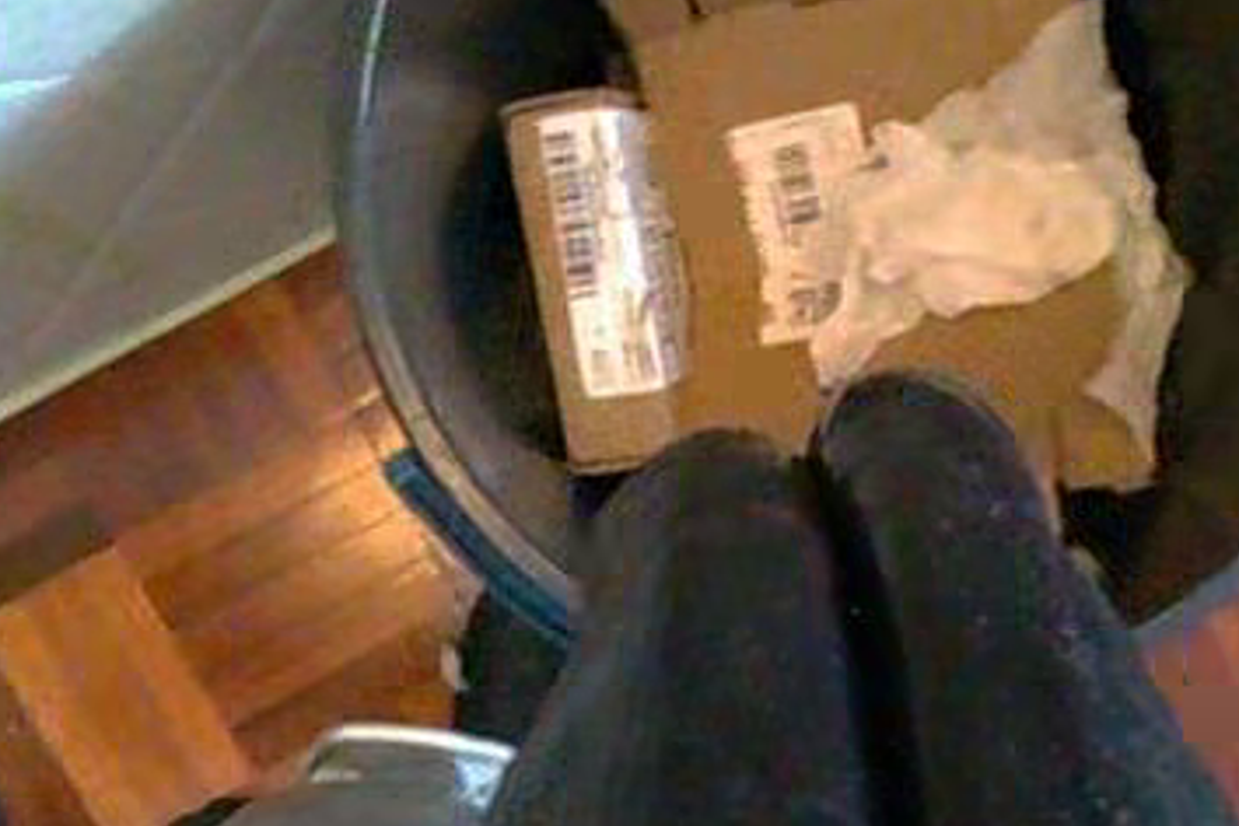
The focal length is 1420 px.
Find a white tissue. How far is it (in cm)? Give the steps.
Pixel: (988, 204)
Edge pixels: (857, 172), (1160, 229)
Size in pixels = sqrt((1160 - 857)^2 + (229 - 172)^2) = 308 px
True size: about 9.9 cm
Distance = focal length * true size / size in pixels = 1420 * 9.9 / 308 = 45.6 cm
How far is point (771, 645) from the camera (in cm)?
6.3
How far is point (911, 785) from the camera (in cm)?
6.1
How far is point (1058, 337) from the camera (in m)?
0.46
